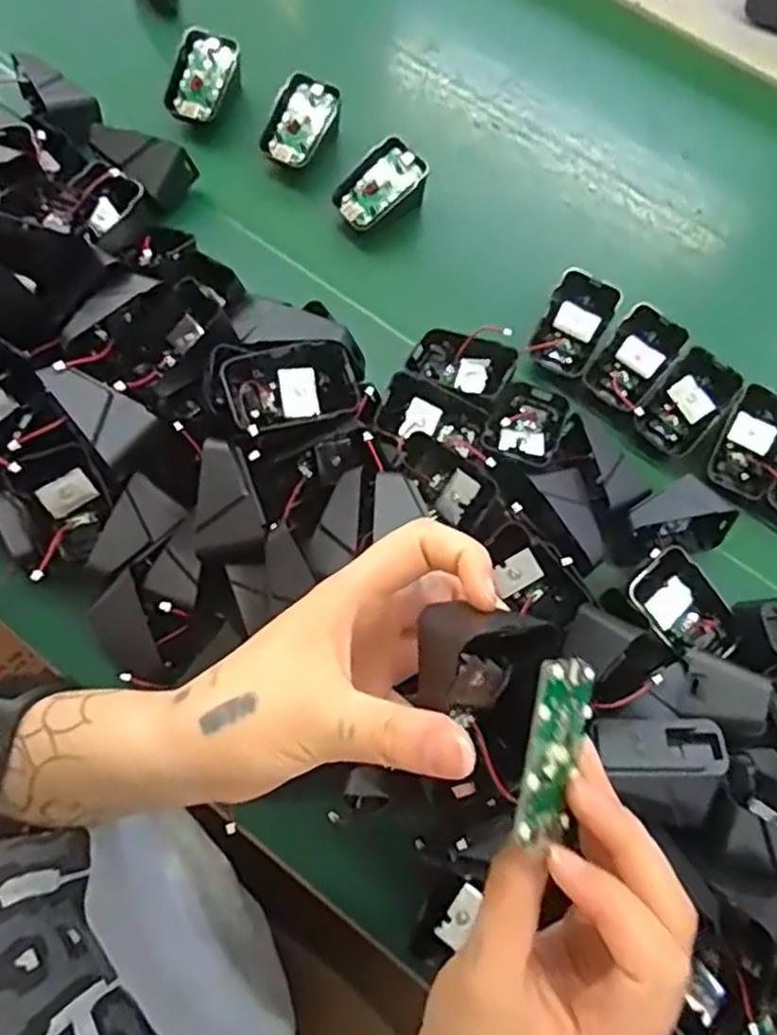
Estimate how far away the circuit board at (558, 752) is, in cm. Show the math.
Opposite edges: (572, 657), (537, 845)
True size ≈ 6.4 cm
Apparent size = sqrt((572 - 537)^2 + (845 - 657)^2) = 191 px
Focal length ≈ 710 px
Depth = focal length * true size / apparent size = 710 * 6.4 / 191 = 23.8 cm
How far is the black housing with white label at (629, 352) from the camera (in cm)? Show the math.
Opposite edges: (665, 316), (603, 404)
True size ≈ 7.3 cm
Apparent size = sqrt((665 - 603)^2 + (404 - 316)^2) = 108 px
Depth = focal length * true size / apparent size = 710 * 7.3 / 108 = 48.0 cm
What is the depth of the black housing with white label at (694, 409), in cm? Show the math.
Opposite edges: (722, 363), (650, 448)
True size ≈ 7.4 cm
Apparent size = sqrt((722 - 650)^2 + (448 - 363)^2) = 111 px
Depth = focal length * true size / apparent size = 710 * 7.4 / 111 = 47.3 cm
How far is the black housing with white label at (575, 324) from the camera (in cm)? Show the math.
Opposite edges: (597, 279), (548, 371)
True size ≈ 7.2 cm
Apparent size = sqrt((597 - 548)^2 + (371 - 279)^2) = 104 px
Depth = focal length * true size / apparent size = 710 * 7.2 / 104 = 49.2 cm
